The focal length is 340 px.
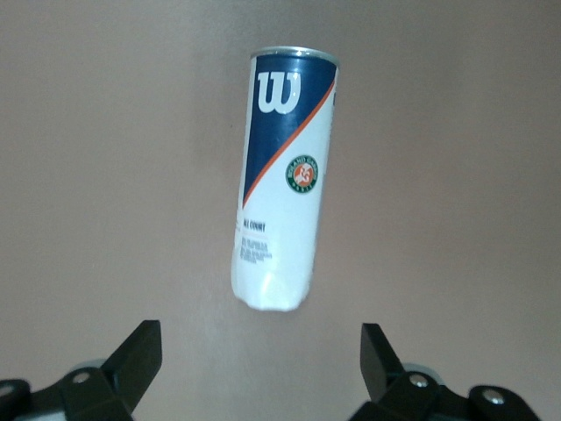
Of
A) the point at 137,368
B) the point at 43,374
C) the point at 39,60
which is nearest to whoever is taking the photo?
the point at 137,368

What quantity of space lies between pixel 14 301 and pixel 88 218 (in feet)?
0.37

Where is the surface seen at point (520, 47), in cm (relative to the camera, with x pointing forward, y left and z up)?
(33.7, -23.7, 16.6)

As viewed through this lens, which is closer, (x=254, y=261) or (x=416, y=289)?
(x=254, y=261)

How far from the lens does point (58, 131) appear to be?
31.5cm

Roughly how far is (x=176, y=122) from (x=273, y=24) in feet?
0.42

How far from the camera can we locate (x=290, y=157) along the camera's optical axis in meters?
0.27

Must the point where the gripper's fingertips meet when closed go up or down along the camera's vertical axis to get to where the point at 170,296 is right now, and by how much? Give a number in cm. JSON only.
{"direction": "down", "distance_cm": 2.2}

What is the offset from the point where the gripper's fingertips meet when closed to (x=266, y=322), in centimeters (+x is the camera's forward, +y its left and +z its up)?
(19.9, 0.8, -5.3)

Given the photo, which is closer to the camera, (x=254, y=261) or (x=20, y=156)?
(x=254, y=261)

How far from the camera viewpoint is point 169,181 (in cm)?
33.1

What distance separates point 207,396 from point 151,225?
0.20m

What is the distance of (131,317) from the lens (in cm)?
35.0

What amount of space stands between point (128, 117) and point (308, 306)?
0.856 feet

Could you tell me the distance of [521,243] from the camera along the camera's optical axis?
0.37 m

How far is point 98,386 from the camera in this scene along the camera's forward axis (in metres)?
0.10

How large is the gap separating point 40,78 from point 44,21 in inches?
1.92

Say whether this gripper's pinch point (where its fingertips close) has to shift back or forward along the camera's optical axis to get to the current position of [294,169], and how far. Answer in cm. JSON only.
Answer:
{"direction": "forward", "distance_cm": 10.5}

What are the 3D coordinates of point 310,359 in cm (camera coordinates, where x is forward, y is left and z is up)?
(37.4, -3.0, -16.0)

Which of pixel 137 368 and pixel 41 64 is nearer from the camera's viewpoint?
pixel 137 368

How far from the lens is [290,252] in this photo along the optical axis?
11.11 inches

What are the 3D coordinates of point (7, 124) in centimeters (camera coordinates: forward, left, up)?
(31.1, 25.4, 8.2)

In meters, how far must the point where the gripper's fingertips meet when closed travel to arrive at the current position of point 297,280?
0.13

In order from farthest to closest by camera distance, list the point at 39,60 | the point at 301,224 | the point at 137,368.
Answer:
the point at 39,60
the point at 301,224
the point at 137,368

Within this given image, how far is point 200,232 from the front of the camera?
34.2 centimetres

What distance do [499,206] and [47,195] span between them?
460 millimetres

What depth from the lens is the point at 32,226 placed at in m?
0.33
